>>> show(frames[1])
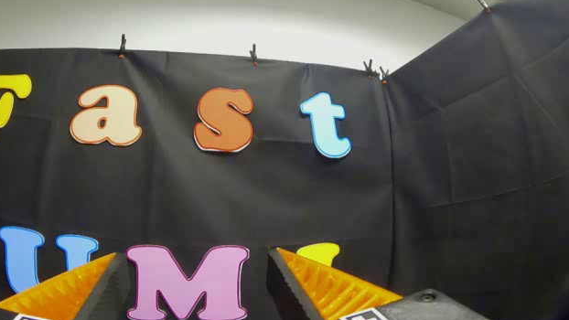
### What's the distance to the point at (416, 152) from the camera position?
It's about 1022 mm away.

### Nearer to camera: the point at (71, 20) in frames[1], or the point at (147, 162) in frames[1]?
The point at (147, 162) in frames[1] is closest.

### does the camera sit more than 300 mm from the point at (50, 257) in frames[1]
yes

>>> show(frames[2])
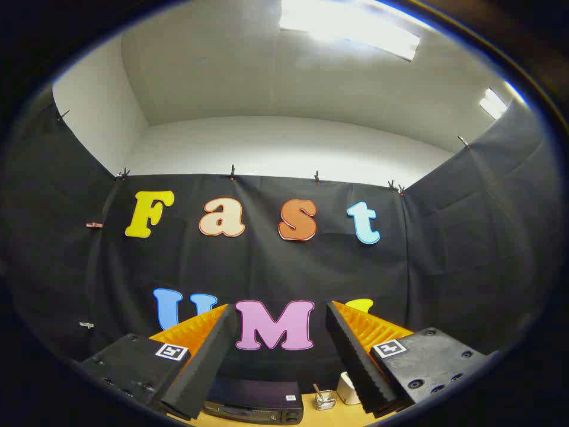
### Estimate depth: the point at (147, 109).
Maybe 1232 mm.

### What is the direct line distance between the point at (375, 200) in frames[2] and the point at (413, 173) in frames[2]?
Best guess: 845 mm.

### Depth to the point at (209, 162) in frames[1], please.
About 789 mm from the camera.

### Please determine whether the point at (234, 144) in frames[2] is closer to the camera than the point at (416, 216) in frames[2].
no

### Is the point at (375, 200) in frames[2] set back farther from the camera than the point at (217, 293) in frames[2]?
yes

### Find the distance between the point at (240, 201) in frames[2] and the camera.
The depth is 862 mm.

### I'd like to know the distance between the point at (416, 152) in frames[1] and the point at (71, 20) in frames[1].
About 1576 mm.

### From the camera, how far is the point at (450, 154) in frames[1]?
It's roughly 925 mm from the lens.

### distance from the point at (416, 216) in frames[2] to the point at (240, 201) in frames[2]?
I'd say 982 mm.

